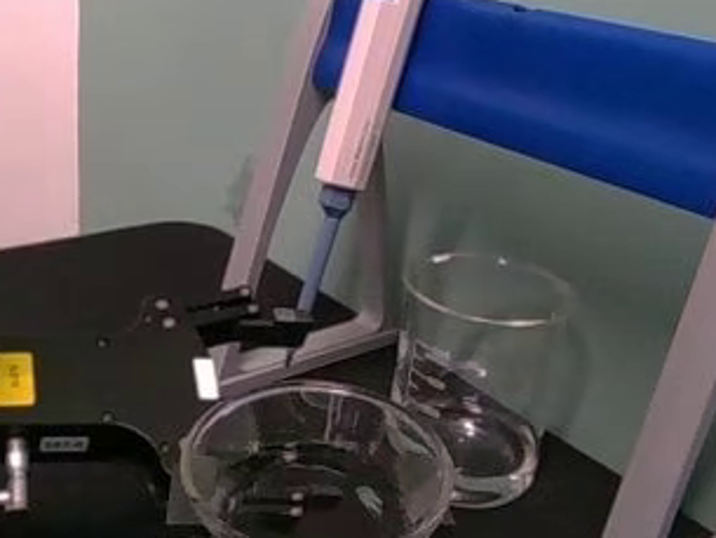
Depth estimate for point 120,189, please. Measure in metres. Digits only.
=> 1.009
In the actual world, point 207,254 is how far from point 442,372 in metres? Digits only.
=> 0.349
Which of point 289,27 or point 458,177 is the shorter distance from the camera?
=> point 458,177
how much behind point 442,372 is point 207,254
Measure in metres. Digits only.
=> 0.296
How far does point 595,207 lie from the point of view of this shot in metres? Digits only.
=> 0.553
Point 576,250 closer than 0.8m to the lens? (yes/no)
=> Yes.
